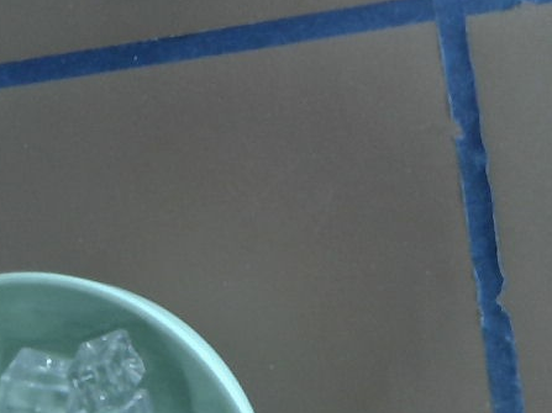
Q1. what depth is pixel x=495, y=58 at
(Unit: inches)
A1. ~7.7 in.

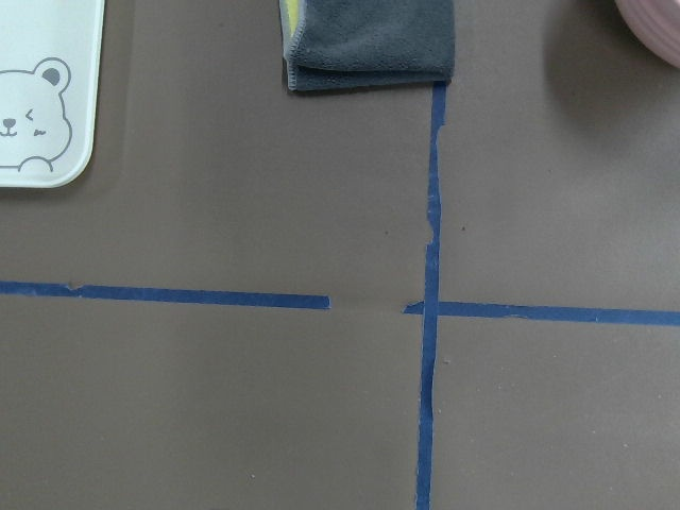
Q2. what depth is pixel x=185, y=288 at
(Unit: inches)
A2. ~14.2 in.

